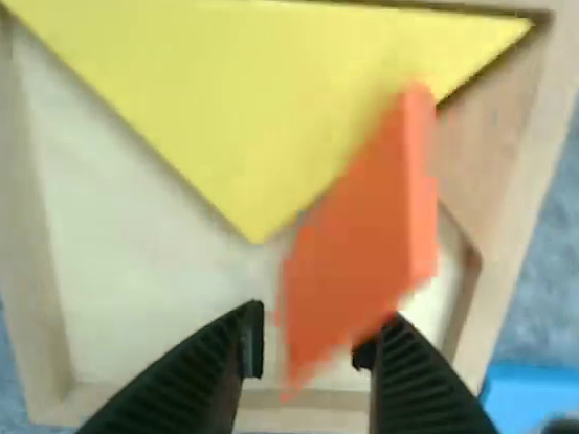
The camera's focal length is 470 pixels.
Give me the depth of pixel (426, 9). Give it in cm. Number only.
7.5
Compute the depth of the yellow triangle seen at (248, 103) in camera coordinates. Give it in cm. Number only.
8.0
What is the depth value of pixel (313, 109) (cm)? Number only.
8.0
Any idea how far pixel (426, 9) is from the yellow triangle seen at (248, 103) (cm)? Number only.
3.2
Find the distance between pixel (321, 150) and pixel (118, 155). Give it in cm. Number only.
3.9
